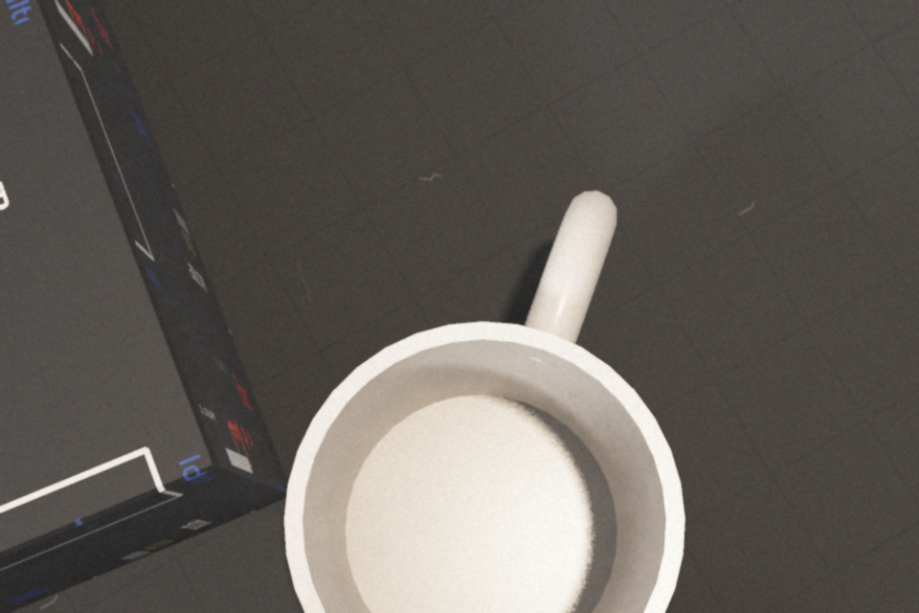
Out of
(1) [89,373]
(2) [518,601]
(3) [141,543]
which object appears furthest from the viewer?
(2) [518,601]

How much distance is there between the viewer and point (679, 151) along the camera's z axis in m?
0.33

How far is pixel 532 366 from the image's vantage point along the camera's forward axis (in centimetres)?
26.0

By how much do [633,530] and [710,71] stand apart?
0.12 meters

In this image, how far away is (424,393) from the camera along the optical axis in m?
0.29

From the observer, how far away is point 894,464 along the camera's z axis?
31.7cm

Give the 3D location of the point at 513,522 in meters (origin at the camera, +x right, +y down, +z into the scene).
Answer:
(0.012, 0.049, 0.312)

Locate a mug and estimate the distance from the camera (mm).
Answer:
(490, 467), 314 mm

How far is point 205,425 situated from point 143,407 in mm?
11

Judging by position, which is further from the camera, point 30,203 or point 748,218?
point 748,218

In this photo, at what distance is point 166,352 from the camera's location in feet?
0.74

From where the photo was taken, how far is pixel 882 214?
32.8 cm

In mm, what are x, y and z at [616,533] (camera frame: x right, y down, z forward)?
(36, 52, 311)

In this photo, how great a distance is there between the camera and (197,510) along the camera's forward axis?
0.27m

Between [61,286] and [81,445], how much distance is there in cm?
2.7

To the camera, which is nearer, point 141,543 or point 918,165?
point 141,543

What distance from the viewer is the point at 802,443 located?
318 millimetres

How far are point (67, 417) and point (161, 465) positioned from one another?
1.8 cm
